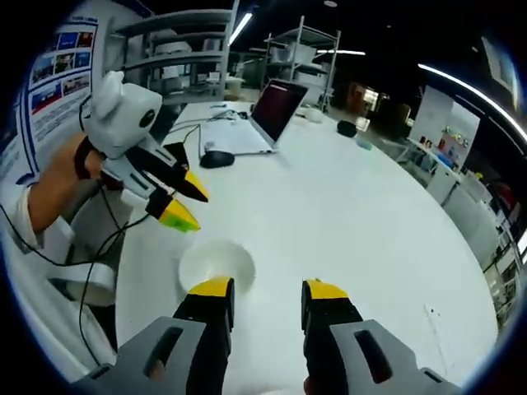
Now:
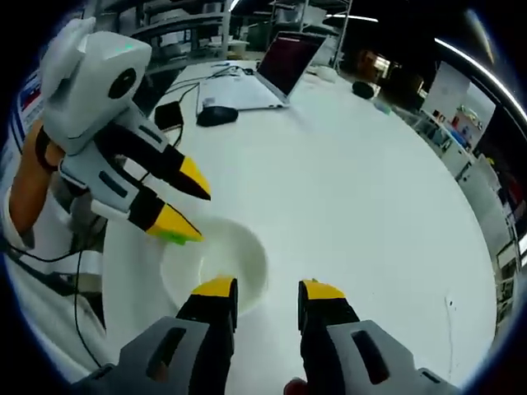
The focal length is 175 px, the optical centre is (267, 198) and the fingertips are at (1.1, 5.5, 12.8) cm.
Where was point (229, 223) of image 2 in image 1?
[227, 241]
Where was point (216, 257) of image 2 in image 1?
[215, 268]
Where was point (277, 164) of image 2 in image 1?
[266, 202]
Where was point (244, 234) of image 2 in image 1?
[238, 248]
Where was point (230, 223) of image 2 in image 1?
[227, 241]
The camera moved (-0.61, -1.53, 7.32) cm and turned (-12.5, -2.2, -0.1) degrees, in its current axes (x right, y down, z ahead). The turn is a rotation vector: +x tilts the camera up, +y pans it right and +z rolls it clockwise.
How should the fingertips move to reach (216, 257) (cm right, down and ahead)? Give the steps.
Match in image 1: (215, 268)
Lens distortion: too large to triangulate
Estimated depth ~ 18.3 cm
Right of the camera ~ -5.8 cm
Down from the camera ~ 6.7 cm
From the fingertips = (right, down, depth) - fingertips = (-5.8, 6.7, 18.3) - (1.1, 5.5, 12.8) = (-6.9, 1.2, 5.5) cm
Is that point where the fingertips would close? no
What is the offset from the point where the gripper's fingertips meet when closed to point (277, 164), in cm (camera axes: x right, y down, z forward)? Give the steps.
Match in image 1: (266, 202)
Lens distortion: small
With the camera's turn undone = (266, 202) rotated by (12.5, 2.2, 0.1) degrees = (273, 163)
Shift in x = 273 - 277 = -4 px, too small to triangulate
Estimated depth ~ 30.8 cm
Right of the camera ~ 1.8 cm
Down from the camera ~ -6.2 cm
From the fingertips = (right, down, depth) - fingertips = (1.8, -6.2, 30.8) - (1.1, 5.5, 12.8) = (0.7, -11.7, 18.0) cm
Is that point where the fingertips would close? no
